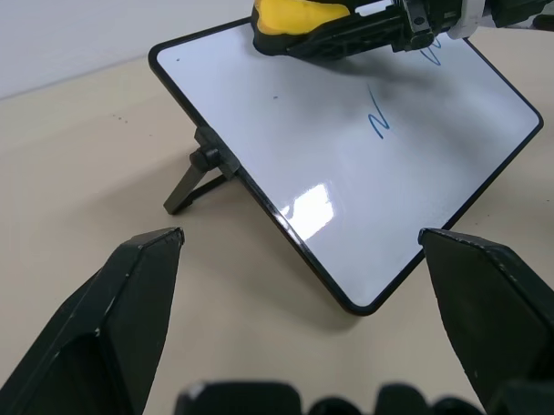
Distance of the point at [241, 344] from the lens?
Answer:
Approx. 19.6 cm.
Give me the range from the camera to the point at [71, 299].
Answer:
Approx. 6.3 cm.
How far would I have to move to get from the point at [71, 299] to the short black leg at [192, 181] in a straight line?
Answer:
Approx. 16.5 cm.
